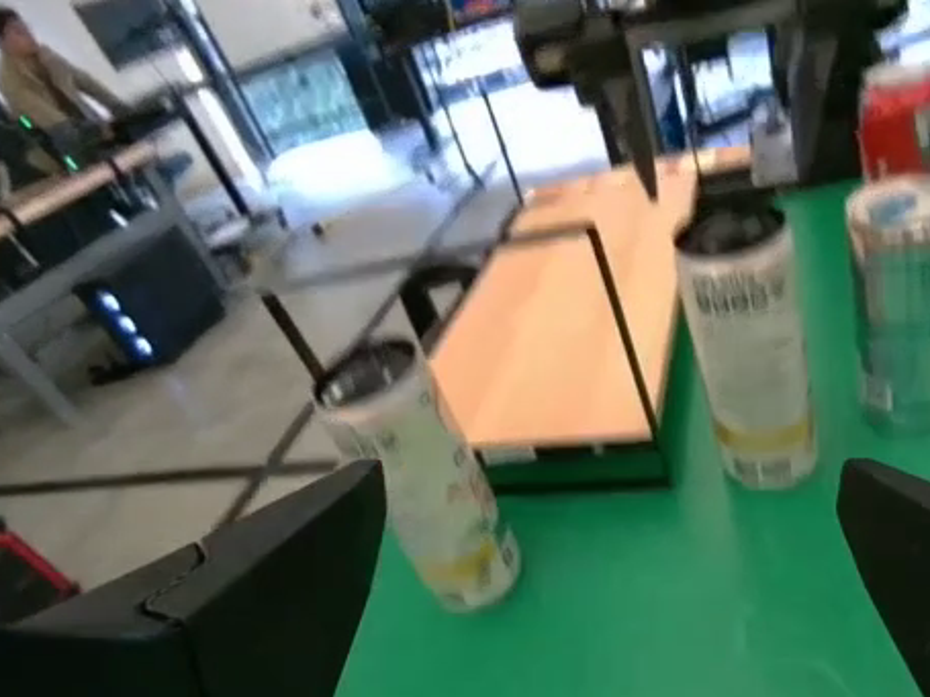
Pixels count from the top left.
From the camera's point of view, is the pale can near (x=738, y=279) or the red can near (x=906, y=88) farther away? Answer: the red can
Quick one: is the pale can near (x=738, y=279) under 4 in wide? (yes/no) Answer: yes
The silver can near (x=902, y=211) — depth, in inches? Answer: roughly 12.9 in
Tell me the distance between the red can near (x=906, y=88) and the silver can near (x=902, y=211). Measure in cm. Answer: roughly 23.4 cm
